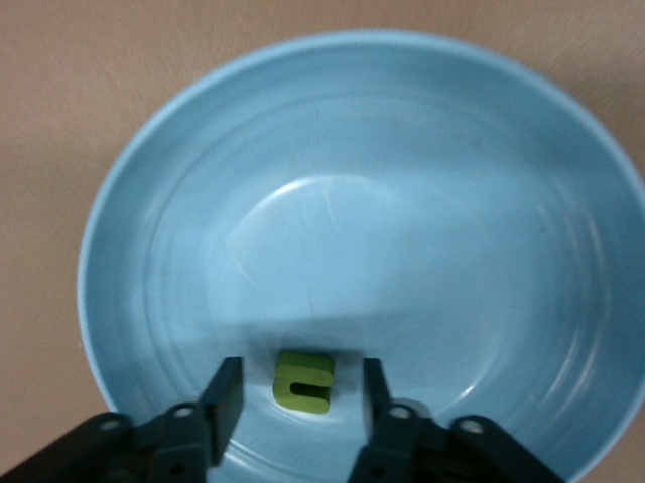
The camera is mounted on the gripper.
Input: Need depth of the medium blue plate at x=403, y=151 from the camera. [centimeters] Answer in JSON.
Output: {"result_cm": 13.4}
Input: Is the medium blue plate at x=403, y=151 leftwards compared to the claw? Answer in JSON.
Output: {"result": false}
